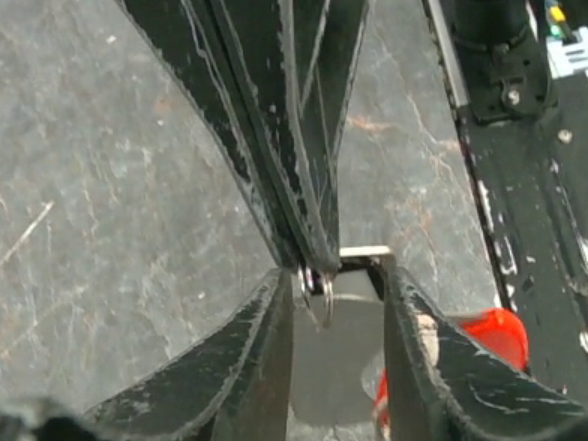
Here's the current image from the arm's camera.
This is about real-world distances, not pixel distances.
Q1. What's the as-the-crow-flies distance from point 71,89 to point 374,200? Tell me briefly.
A1. Straight line: 35.1 centimetres.

Q2. farther from camera: point 374,200 or point 207,101? Answer in a sentence.
A2. Point 374,200 sits farther back.

Q3. How far is point 207,101 to point 429,278? Tell me briefly.
A3. roughly 36.7 centimetres

Q4. Tell which is farther away: point 95,438 or point 453,233. Answer in a sentence.
A4. I'd go with point 453,233.

Q5. How far is point 429,278 from me, looking through this camera? Tell me briefly.
A5. Estimated at 47.9 centimetres.

Q6. What's the camera's distance to point 450,287? Tell me briefly.
A6. 47.0 centimetres.

